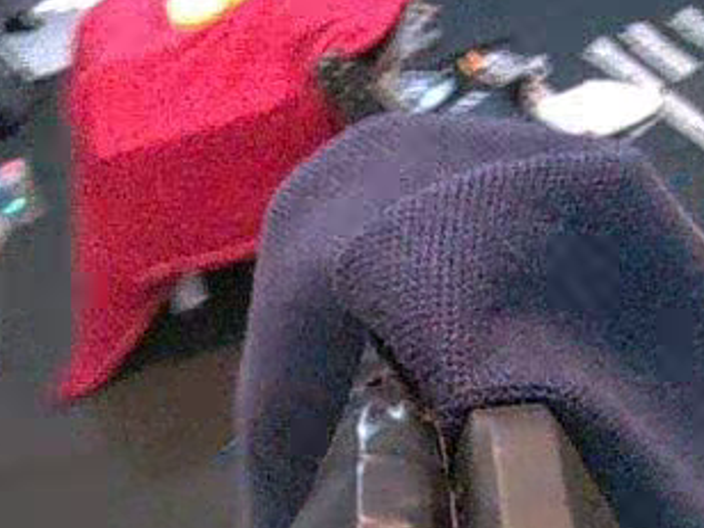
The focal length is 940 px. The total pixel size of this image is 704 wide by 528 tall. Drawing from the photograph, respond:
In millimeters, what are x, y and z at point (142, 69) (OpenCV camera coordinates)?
(-298, -277, 1352)

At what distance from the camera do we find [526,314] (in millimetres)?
89

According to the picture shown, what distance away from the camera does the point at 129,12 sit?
151.7 centimetres

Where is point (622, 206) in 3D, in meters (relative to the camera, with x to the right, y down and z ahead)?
(0.029, -0.006, 0.102)

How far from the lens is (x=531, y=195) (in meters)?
0.10

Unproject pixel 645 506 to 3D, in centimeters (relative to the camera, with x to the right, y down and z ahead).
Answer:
(2.8, 2.3, 9.1)

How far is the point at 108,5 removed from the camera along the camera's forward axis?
1.61m

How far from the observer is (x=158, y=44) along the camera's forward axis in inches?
54.56

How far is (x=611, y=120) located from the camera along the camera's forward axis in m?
1.75

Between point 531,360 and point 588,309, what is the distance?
0.01 meters

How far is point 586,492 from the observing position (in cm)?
7.3

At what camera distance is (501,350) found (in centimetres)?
8.5

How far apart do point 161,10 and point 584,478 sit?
1.49 m

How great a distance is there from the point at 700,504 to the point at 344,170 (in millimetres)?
59

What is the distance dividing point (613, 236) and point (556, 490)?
0.04 m

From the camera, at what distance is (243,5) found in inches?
54.29
